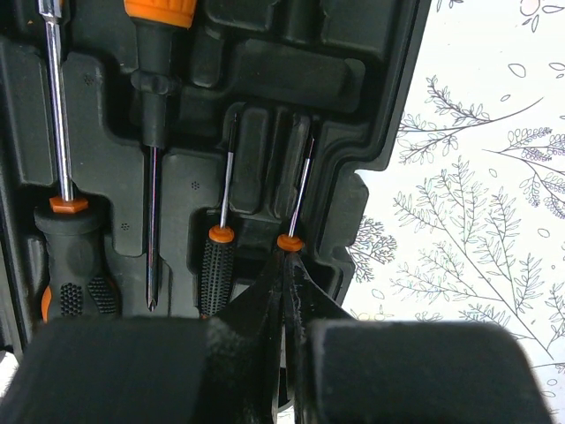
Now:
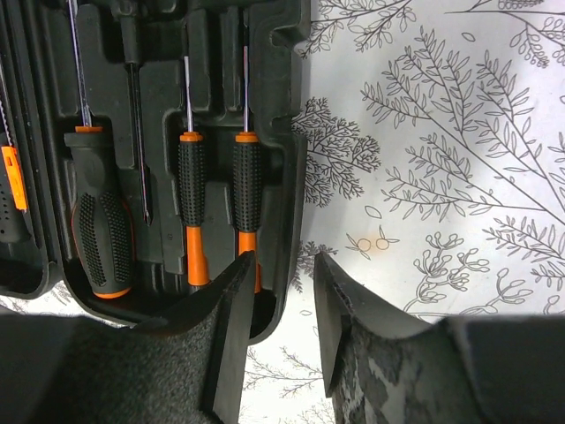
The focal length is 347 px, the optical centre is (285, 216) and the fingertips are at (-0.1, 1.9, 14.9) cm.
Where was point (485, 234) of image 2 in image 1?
[459, 314]
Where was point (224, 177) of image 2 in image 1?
[251, 274]
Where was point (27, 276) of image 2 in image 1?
out of view
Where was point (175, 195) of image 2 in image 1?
[193, 288]
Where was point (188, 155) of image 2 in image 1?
[220, 256]
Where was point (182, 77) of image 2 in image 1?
[222, 173]
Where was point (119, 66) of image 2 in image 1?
[132, 145]
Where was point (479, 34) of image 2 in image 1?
[501, 172]
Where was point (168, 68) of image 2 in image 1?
[205, 161]
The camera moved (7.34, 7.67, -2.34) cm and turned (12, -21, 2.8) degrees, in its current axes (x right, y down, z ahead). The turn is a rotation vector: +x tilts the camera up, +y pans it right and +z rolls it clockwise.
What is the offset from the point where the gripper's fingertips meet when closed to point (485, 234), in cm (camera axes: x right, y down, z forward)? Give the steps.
Same point in image 1: (459, 314)
Lens distortion: small
Corrected for the turn = (459, 314) rotated by (-12, 21, -2.8) degrees = (711, 435)
Parallax in x = 711 - 485 = 226 px
Pixels from centre = 711 - 285 = 426 px
Depth = (focal length · move right - pixels from centre · move ahead) / parallax = (347 · 7.34 - 426 · (-2.34)) / 226 = (2546.98 - (-996.84)) / 226 = 3543.82 / 226 = 15.7 cm
Right of the camera = (x - centre x) · depth / focal length = (485 - 285) · 15.7 / 347 = 9.0 cm
Down from the camera = (y - centre y) · depth / focal length = (234 - 216) · 15.7 / 347 = 0.8 cm
Offset = (right, down, depth) - fingertips = (9.0, 0.8, 15.7) - (-0.1, 1.9, 14.9) = (9.1, -1.1, 0.8) cm
Between the fingers? no
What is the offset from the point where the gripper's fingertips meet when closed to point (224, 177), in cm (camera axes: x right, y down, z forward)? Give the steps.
Same point in image 1: (251, 274)
Lens distortion: small
Corrected for the turn = (251, 274) rotated by (-12, 21, -2.8) degrees = (388, 355)
Parallax in y = 355 - 177 = 178 px
Pixels from centre = 355 - 216 = 139 px
Depth = (focal length · move down - pixels from centre · move ahead) / parallax = (347 · 7.67 - 139 · (-2.34)) / 178 = (2661.49 - (-325.26)) / 178 = 2986.75 / 178 = 16.8 cm
Right of the camera = (x - centre x) · depth / focal length = (224 - 285) · 16.8 / 347 = -3.0 cm
Down from the camera = (y - centre y) · depth / focal length = (177 - 216) · 16.8 / 347 = -1.9 cm
Offset = (right, down, depth) - fingertips = (-3.0, -1.9, 16.8) - (-0.1, 1.9, 14.9) = (-2.9, -3.8, 1.9) cm
Between the fingers? no
